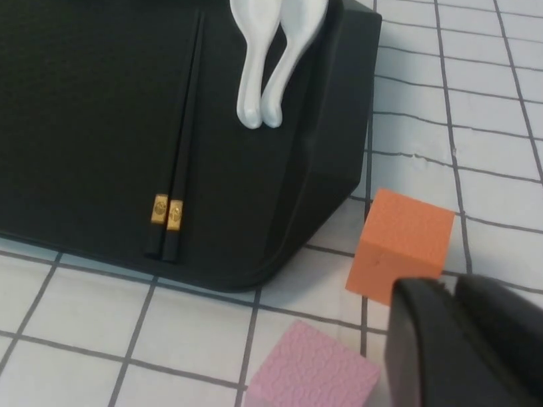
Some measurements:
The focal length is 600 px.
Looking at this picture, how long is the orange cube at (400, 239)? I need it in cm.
4.9
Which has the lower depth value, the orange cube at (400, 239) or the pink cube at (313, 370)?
pink cube
